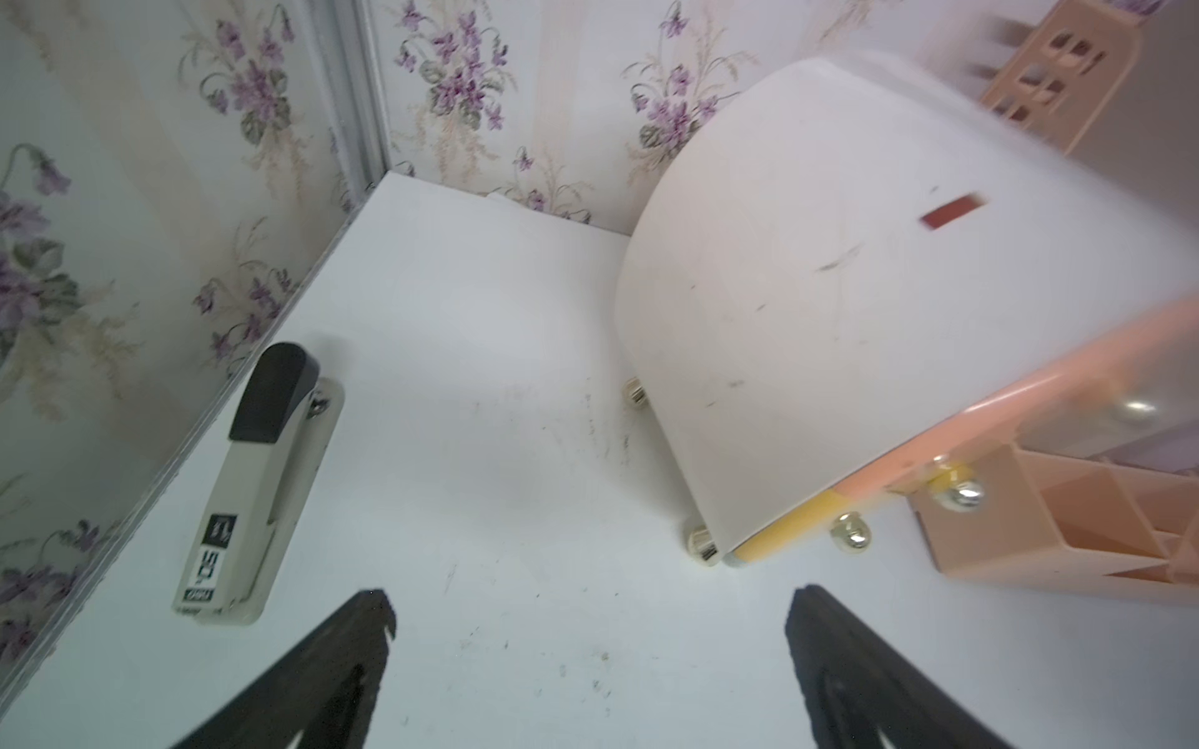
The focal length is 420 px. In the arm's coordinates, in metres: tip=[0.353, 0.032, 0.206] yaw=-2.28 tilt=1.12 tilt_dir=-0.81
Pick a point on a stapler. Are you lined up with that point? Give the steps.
Stapler: pixel (259, 492)
Going straight down, the gripper lands at: (529, 668)
Error right in the picture ≈ -0.162 m
Error up in the picture ≈ 0.075 m
Picture right, in the arm's axes = (cos(yaw), sin(yaw)) = (cos(-2.28), sin(-2.28)) = (-0.651, -0.759)
Picture up, in the arm's axes = (-sin(yaw), cos(yaw)) = (0.759, -0.651)
Move = error right × picture right + error up × picture up = -0.162 × (-0.651, -0.759) + 0.075 × (0.759, -0.651) = (0.162, 0.074) m
Target = tip + move = (0.353, 0.032) + (0.162, 0.074) = (0.515, 0.106) m
Distance to move = √(0.162² + 0.074²) = 0.178 m
Lined up (within 0.02 m)? 0.178 ≥ 0.02, so no
